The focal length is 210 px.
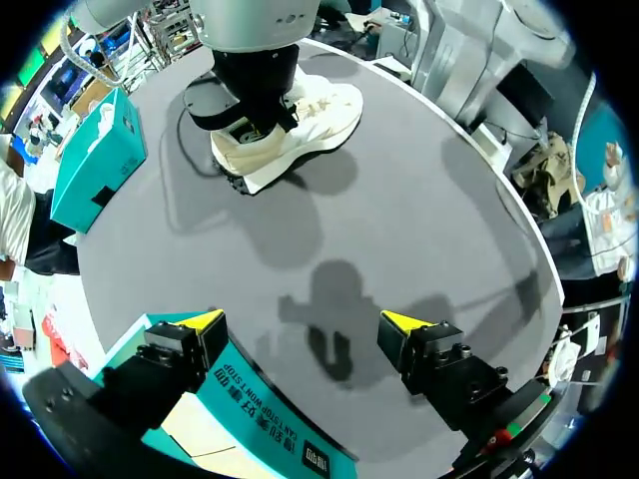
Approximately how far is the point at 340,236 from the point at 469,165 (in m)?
0.333

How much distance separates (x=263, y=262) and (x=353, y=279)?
0.430ft

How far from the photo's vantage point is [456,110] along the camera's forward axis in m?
0.549

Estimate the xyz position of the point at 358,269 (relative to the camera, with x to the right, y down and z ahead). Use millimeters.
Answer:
(65, 44, 291)

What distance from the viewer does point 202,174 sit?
0.343 m

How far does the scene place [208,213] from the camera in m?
0.321

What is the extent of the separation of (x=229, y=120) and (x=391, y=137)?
1.004 ft

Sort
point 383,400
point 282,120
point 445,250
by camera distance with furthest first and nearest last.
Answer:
1. point 445,250
2. point 383,400
3. point 282,120

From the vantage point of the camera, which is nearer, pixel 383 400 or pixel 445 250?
pixel 383 400

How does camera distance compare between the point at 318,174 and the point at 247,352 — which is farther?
the point at 318,174

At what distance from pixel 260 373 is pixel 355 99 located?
47.0cm

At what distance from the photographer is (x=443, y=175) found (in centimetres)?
33.0

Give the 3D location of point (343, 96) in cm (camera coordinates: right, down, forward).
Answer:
(5.3, -24.1, 29.6)

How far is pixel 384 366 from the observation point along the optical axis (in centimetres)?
25.2

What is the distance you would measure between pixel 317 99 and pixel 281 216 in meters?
0.185

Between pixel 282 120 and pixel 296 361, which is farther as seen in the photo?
pixel 296 361

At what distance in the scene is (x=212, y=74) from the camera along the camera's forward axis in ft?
0.495

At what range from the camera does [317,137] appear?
0.300 m

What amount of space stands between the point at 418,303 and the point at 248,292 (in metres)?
0.250

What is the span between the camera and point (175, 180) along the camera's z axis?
0.343 metres

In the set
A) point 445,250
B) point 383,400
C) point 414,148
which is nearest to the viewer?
point 383,400

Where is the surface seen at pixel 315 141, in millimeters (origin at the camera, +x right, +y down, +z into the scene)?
(4, -152, 306)

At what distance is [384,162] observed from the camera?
1.105ft
